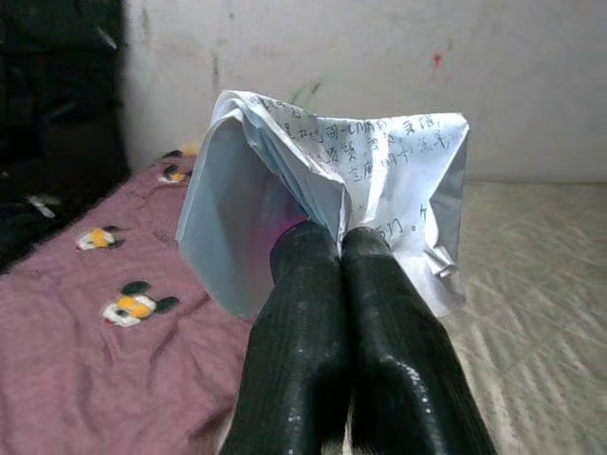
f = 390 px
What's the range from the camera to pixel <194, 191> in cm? about 10.1 centimetres
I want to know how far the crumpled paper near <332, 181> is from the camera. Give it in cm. about 10.2 centimetres
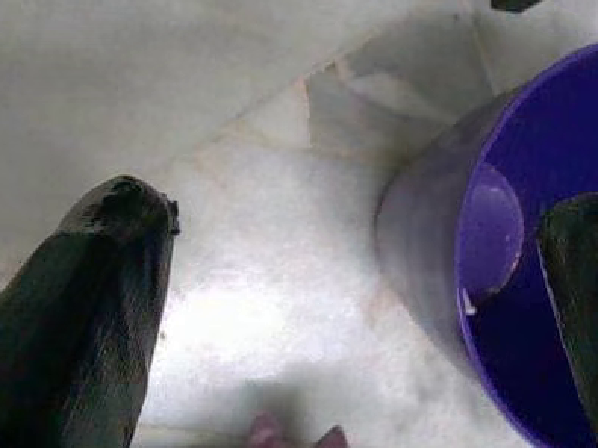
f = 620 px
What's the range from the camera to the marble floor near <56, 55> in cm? about 57.8 centimetres
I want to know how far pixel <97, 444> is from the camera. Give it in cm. about 6.9 centimetres
